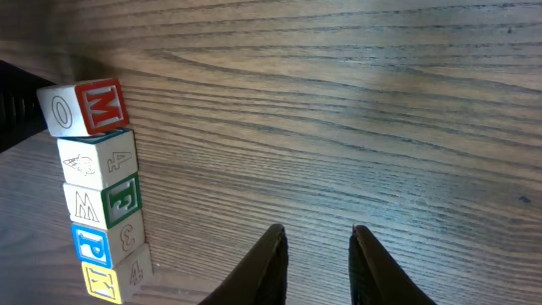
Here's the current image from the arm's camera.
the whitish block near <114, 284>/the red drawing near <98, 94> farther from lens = the whitish block
